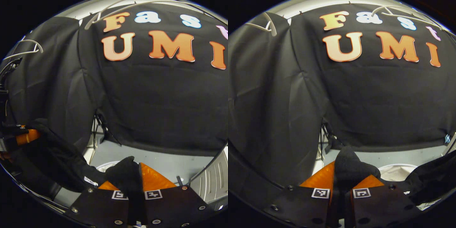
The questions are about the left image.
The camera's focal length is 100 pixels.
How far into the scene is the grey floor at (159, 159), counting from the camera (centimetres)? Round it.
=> That's 81cm.
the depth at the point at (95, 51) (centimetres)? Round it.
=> That's 83cm.
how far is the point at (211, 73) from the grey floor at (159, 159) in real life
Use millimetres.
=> Somewhere around 1010mm.
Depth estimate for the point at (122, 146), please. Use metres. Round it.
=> Maybe 1.01m.
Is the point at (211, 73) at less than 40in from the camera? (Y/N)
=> Y
